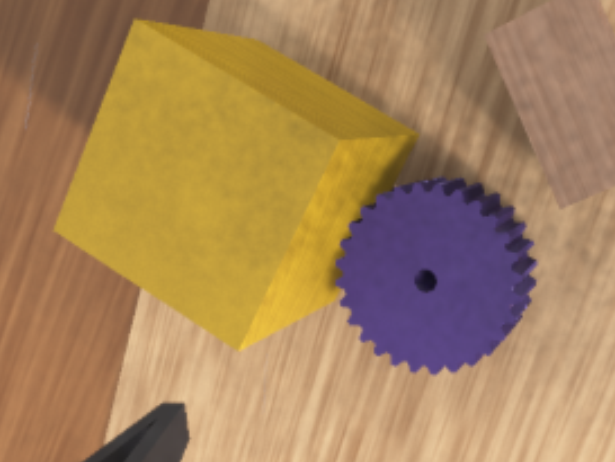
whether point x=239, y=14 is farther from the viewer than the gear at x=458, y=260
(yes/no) Yes.
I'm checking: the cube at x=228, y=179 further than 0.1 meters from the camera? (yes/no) Yes.
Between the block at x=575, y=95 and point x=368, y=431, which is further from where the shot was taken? point x=368, y=431
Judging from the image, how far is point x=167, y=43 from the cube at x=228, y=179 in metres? 0.035
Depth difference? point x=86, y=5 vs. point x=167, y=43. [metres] 0.081
